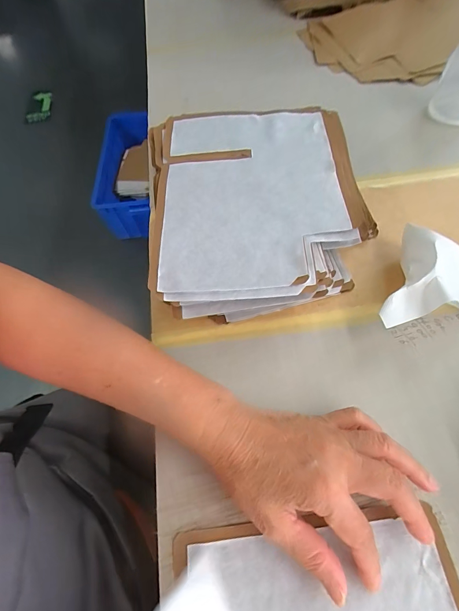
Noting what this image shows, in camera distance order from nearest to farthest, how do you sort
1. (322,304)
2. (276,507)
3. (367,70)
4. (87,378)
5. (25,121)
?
(276,507), (87,378), (322,304), (367,70), (25,121)

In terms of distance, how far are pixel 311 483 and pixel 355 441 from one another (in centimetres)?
5.0

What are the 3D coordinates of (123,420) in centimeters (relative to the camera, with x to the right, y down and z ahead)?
(-12.4, 13.6, 39.1)

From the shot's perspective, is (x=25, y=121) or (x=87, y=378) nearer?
(x=87, y=378)

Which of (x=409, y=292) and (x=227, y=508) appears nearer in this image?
(x=227, y=508)

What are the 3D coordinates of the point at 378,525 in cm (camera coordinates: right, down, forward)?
(11.0, 16.2, 24.5)

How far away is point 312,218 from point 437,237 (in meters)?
0.112

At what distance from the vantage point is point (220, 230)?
1.053 feet

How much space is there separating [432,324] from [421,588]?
20.5 centimetres

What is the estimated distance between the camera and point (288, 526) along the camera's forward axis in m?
0.218

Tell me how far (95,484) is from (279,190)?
0.336m

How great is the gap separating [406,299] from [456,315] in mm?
71

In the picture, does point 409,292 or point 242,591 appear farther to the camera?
point 409,292

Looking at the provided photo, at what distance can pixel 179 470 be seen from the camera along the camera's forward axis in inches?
10.58

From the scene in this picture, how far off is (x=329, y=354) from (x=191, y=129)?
298 mm

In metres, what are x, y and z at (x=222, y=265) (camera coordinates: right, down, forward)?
(-0.006, -0.036, 0.301)

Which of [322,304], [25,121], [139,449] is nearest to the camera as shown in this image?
[322,304]

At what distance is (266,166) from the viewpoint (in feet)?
1.164

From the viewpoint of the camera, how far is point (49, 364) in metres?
0.253

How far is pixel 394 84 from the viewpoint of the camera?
0.485 metres

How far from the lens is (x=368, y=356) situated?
305mm

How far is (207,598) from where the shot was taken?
218 mm

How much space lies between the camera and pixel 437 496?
255mm
